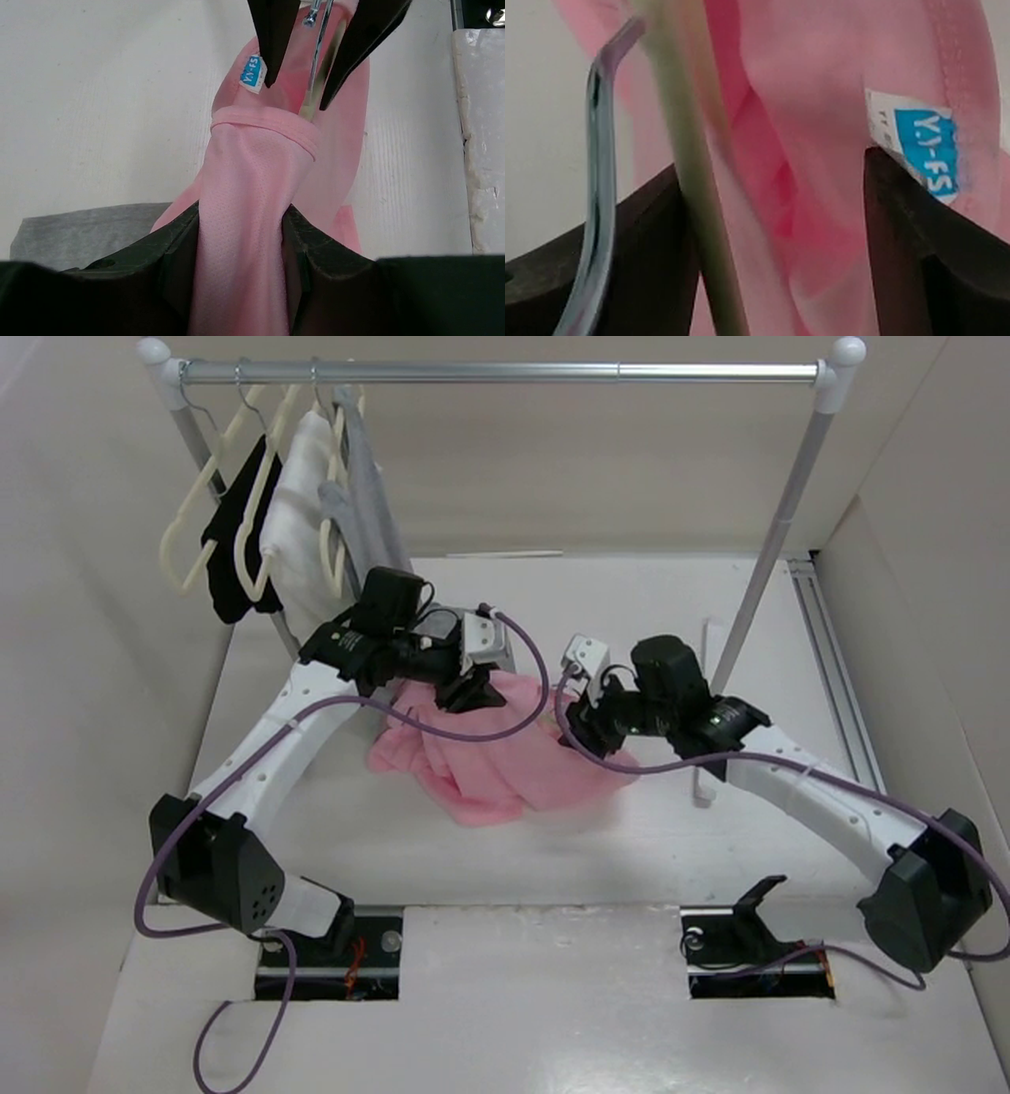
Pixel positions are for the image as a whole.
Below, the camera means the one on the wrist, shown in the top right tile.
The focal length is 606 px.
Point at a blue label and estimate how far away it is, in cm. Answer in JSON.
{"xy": [933, 150], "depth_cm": 13.5}
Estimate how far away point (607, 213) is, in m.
0.101
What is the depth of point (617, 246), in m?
0.086
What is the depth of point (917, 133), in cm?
13.6
